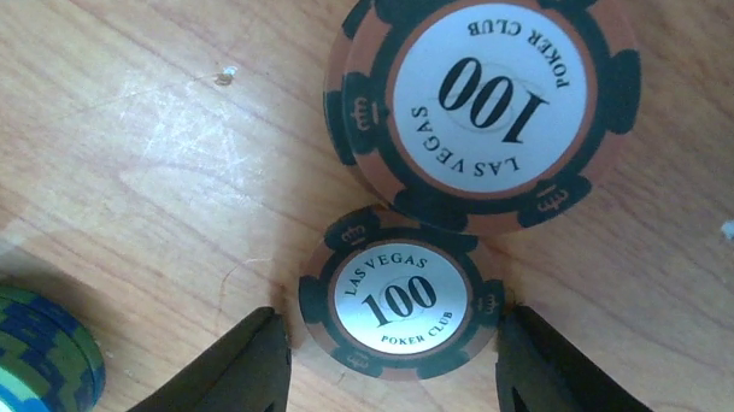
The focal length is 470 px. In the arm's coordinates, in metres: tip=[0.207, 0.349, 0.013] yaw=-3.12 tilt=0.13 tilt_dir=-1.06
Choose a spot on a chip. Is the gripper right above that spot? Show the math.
Chip: pixel (403, 295)
Spot straight below the gripper: (391, 330)
Offset right in the image ≈ 0.002 m
Offset up in the image ≈ 0.010 m
Image right, in the arm's axes = (cos(yaw), sin(yaw)) = (cos(-3.12), sin(-3.12)) = (-1.000, -0.022)
Image up, in the arm's axes = (-sin(yaw), cos(yaw)) = (0.022, -1.000)
Move = offset right * image right + offset up * image up = 0.002 * (-1.000, -0.022) + 0.010 * (0.022, -1.000) = (-0.002, -0.010) m
Target = tip + move = (0.207, 0.349) + (-0.002, -0.010) = (0.205, 0.339) m
Distance to move = sqrt((-0.002)^2 + (-0.010)^2) = 0.010 m
Lined up (within 0.02 m)? 0.010 < 0.02, so yes
